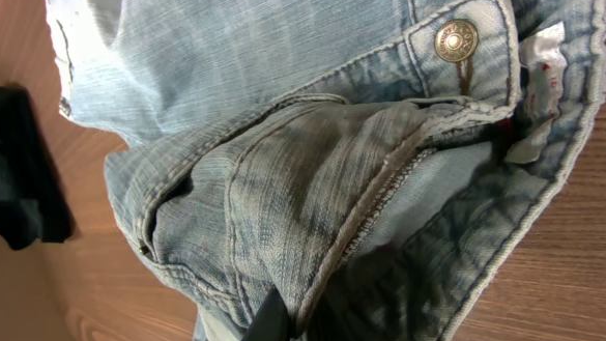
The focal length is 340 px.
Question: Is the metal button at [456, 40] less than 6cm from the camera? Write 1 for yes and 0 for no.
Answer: 0

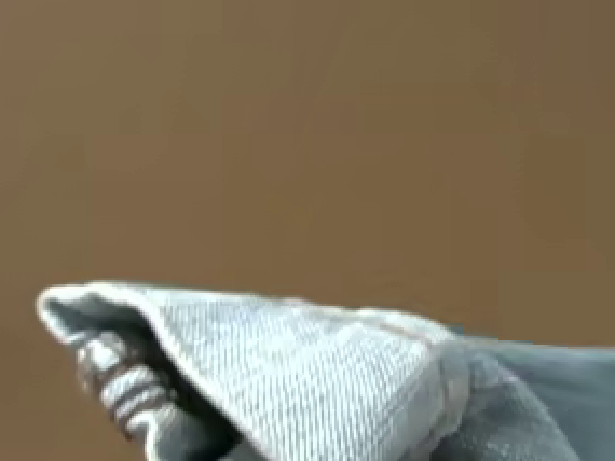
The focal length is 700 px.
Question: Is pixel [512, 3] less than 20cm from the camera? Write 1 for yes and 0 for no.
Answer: 0

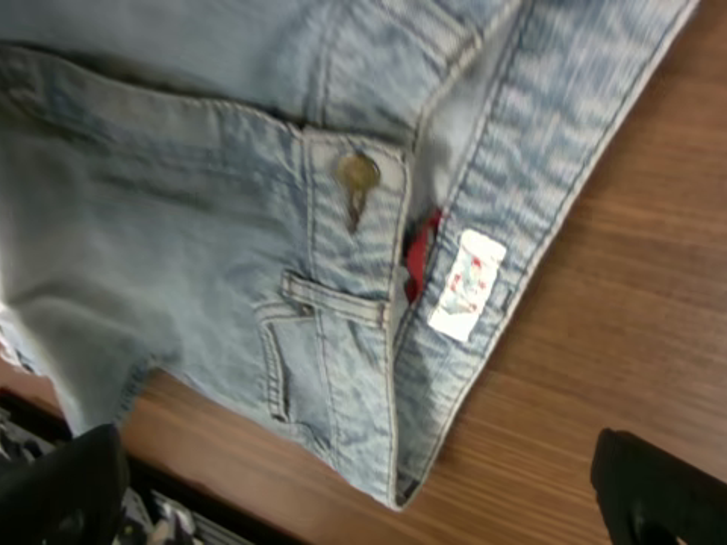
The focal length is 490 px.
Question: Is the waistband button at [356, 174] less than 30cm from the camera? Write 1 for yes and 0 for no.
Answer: 1

